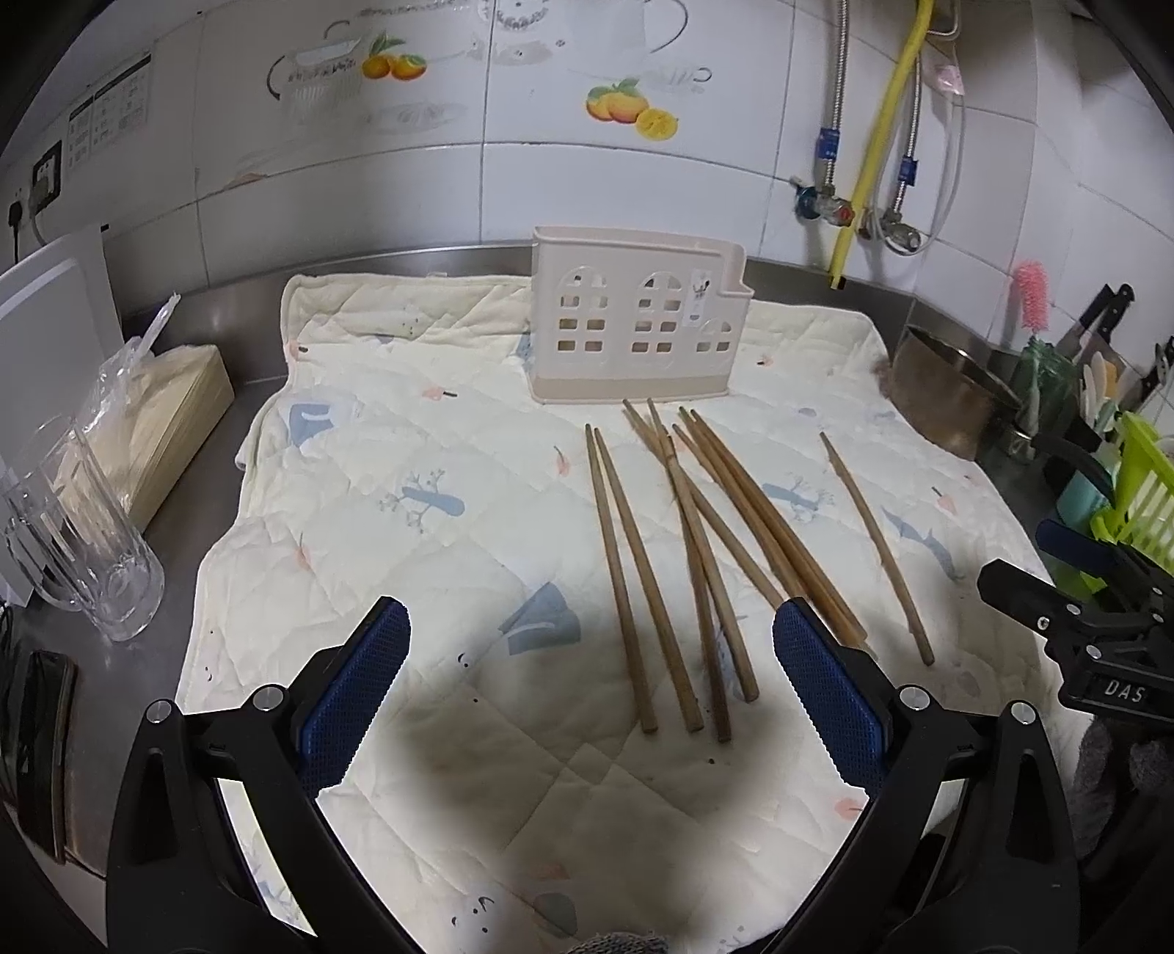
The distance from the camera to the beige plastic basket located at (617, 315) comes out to 34.0 cm.
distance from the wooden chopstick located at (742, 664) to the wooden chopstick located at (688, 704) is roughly 3.7 cm
